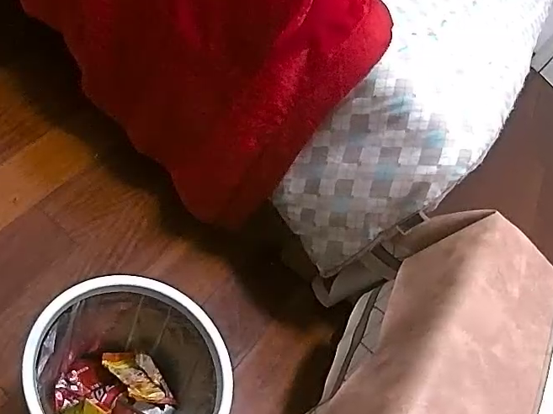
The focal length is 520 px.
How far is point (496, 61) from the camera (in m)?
0.83
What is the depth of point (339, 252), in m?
0.81
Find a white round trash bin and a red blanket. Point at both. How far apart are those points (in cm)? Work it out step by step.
White round trash bin: at (103, 311), depth ≈ 65.5 cm
Red blanket: at (215, 53), depth ≈ 72.9 cm
Offset in the image plane ≈ 41.2 cm
Depth offset = 72.9 − 65.5 = 7.4 cm
Straight-line distance = √(offset in the image plane² + depth offset²) = √(41.2² + 7.4²) = 41.9 cm
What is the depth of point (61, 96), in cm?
106.0
